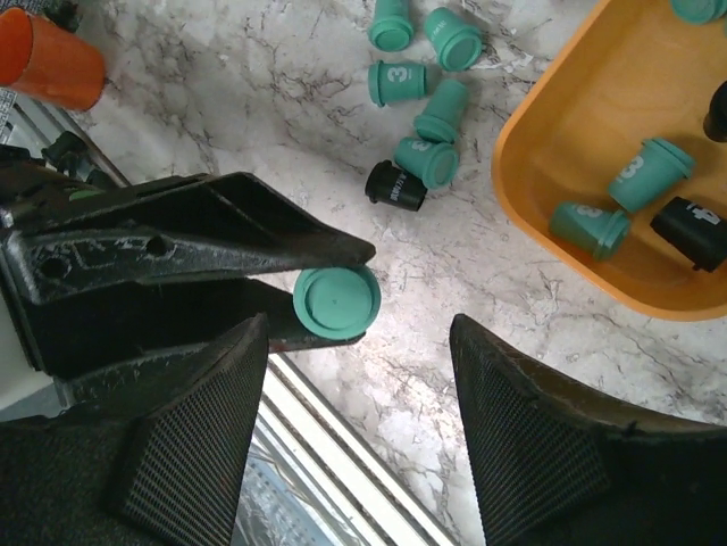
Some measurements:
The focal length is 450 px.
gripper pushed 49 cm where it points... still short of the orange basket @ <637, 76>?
no
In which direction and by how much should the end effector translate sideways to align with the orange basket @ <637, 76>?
19.0 cm to the right
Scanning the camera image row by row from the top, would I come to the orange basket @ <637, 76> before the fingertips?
yes
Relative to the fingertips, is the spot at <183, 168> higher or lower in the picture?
higher
